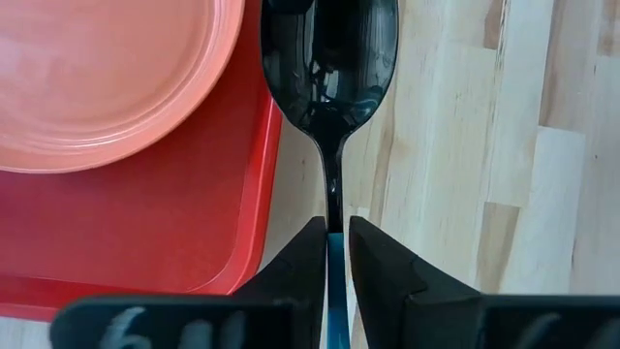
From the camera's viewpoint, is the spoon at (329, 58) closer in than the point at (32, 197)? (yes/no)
yes
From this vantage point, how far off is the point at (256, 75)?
243 mm
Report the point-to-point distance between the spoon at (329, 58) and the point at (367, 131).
164 mm
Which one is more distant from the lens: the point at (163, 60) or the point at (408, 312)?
the point at (163, 60)
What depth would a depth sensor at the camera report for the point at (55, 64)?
231 mm
